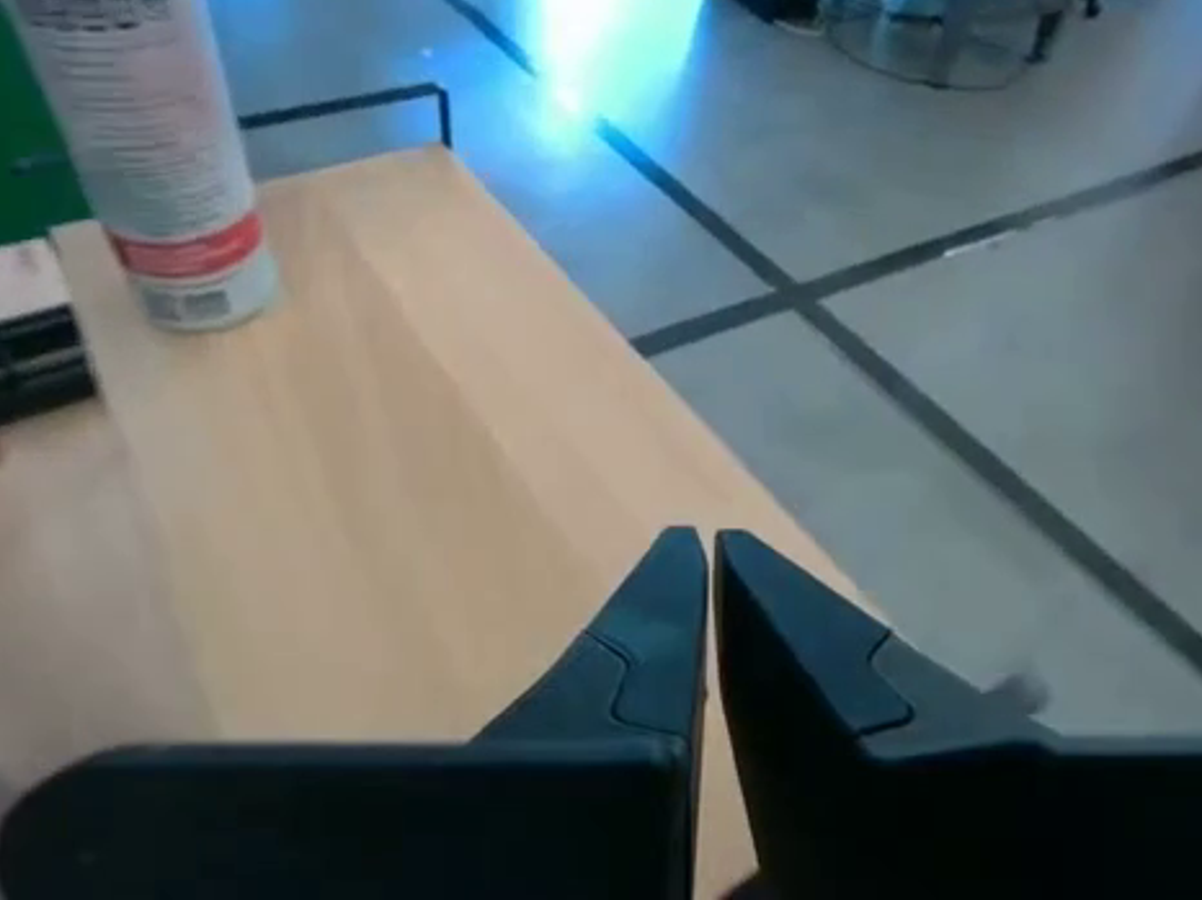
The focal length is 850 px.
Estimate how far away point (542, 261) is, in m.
0.405
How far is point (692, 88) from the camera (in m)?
2.793
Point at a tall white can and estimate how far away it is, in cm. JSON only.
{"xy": [114, 27], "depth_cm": 26.4}
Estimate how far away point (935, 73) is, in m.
2.977
